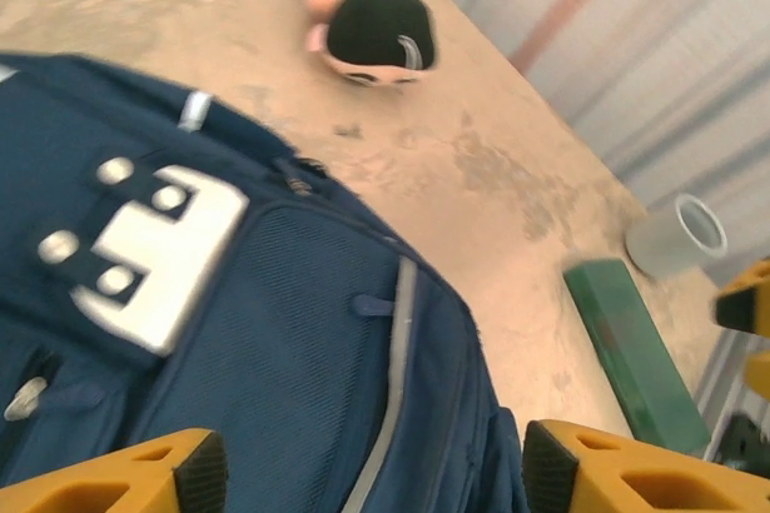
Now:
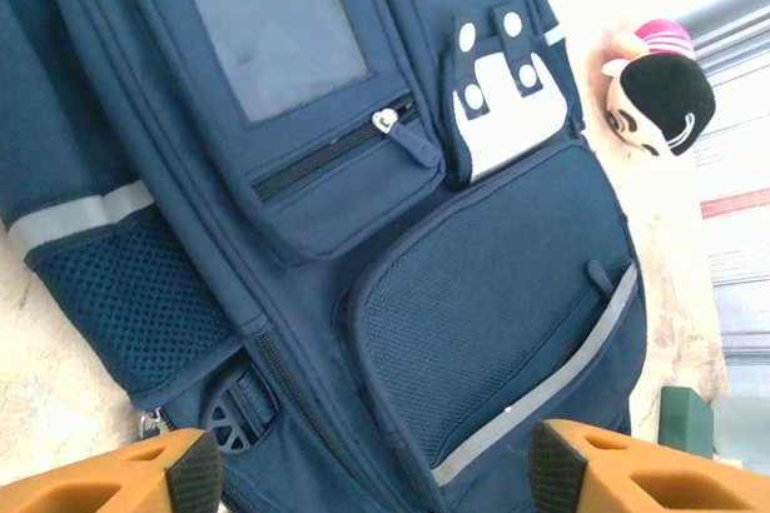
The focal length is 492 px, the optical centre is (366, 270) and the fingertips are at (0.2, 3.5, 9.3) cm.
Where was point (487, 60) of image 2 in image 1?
[113, 226]
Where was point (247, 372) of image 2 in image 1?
out of view
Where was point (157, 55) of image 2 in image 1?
out of view
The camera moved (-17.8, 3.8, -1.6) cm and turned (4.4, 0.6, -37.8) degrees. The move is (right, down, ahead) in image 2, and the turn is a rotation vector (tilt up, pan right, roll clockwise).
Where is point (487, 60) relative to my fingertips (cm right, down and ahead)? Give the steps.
In image 1: (113, 226)
Lens distortion: small
Without the rotation = (113, 226) rotated by (-4.4, -0.6, 37.8) degrees = (178, 116)
Parallax in x = 178 - 487 = -309 px
Pixels from centre = 178 - 366 = -188 px
Depth = (focal length × move right - pixels from centre × move ahead) / parallax = (492 × (-17.8) - (-188) × (-1.6)) / (-309) = (-8757.6 - 300.8) / (-309) = -9058.4 / (-309) = 29.3 cm
Right of the camera = (x - centre x) × depth / focal length = (487 - 366) × 29.3 / 492 = 7.2 cm
Down from the camera = (y - centre y) × depth / focal length = (60 - 270) × 29.3 / 492 = -12.5 cm
From the fingertips = (right, down, depth) - fingertips = (7.2, -12.5, 29.3) - (0.2, 3.5, 9.3) = (7.0, -16.0, 20.0) cm
Between the fingers? no
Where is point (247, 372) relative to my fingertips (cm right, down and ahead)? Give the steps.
In image 1: out of view, so can't triangulate
Depth by eye ≈ 19.9 cm
Right of the camera = (x - centre x) × depth / focal length = (247 - 366) × 19.9 / 492 = -4.8 cm
Down from the camera = (y - centre y) × depth / focal length = (372 - 270) × 19.9 / 492 = 4.1 cm
From the fingertips = (right, down, depth) - fingertips = (-4.8, 4.1, 19.9) - (0.2, 3.5, 9.3) = (-5.0, 0.6, 10.6) cm
Between the fingers? no
